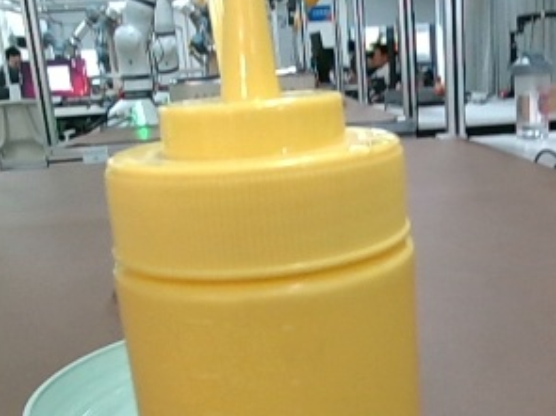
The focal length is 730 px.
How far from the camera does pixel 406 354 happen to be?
0.147 metres

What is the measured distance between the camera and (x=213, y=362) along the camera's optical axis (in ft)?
0.436

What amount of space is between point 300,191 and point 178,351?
0.037 metres

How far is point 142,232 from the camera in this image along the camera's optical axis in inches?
5.37

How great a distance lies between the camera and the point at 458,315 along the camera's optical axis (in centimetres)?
51.7

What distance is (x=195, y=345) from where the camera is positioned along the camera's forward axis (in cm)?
13.3

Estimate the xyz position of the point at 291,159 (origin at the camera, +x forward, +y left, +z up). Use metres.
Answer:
(0.129, -0.003, 0.008)

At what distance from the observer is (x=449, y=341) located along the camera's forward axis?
46.9 cm

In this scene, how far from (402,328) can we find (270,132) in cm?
4.8

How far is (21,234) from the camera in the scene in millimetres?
970

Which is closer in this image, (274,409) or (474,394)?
(274,409)

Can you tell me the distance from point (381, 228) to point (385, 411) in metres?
0.037

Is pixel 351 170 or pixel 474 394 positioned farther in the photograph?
pixel 474 394

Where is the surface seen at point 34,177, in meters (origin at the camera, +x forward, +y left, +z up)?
(1.570, 0.494, 0.058)

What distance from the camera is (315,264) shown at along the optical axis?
13.0cm

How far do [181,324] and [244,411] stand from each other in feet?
0.065

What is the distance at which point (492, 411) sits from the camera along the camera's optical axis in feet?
1.201

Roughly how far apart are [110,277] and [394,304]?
23.73 inches

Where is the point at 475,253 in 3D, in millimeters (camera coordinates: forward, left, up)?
(687, -191, -44)

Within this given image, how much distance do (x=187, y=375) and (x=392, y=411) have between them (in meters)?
0.042
